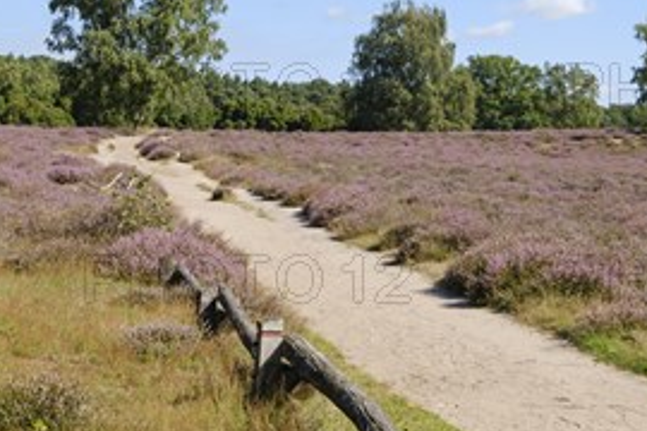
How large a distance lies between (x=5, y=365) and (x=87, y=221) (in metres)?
9.93

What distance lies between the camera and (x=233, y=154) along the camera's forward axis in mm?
47999

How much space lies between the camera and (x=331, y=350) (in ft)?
45.0

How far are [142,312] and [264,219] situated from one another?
13975 millimetres

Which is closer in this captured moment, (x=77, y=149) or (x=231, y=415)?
(x=231, y=415)

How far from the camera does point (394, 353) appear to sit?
1376 centimetres

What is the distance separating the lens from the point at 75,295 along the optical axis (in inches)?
602

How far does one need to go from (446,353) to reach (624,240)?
834cm

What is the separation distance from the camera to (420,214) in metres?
24.7

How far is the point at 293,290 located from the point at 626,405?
7569mm

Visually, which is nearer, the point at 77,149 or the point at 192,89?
the point at 77,149

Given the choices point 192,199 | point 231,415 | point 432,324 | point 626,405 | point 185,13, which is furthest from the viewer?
point 185,13

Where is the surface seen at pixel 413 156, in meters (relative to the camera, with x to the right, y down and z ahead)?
(4.61, -3.04, 48.37)

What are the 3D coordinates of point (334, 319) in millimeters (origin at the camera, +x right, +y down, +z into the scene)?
(174, 1698, 15618)

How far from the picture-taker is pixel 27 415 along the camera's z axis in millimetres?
8776

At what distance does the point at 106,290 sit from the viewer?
16.0 metres

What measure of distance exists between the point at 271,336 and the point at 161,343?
2707 millimetres

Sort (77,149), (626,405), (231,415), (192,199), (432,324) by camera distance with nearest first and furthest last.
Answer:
(231,415)
(626,405)
(432,324)
(192,199)
(77,149)

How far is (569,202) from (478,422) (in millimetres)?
19264

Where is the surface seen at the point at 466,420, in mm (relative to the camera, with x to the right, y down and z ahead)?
(1606, 2299, 10811)

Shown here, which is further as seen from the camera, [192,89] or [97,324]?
[192,89]

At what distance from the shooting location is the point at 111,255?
18.0 m

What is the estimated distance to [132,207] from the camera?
20808 millimetres
